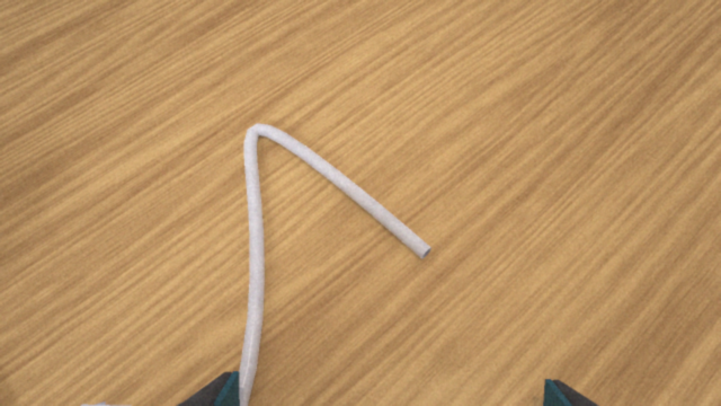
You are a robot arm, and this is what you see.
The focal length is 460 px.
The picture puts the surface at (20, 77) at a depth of 274 millimetres.
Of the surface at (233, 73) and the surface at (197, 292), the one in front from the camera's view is the surface at (197, 292).
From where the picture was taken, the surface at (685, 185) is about 218 millimetres away.
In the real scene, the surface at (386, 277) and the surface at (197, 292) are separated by 84 millimetres, point to point.
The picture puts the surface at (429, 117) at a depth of 245 millimetres.
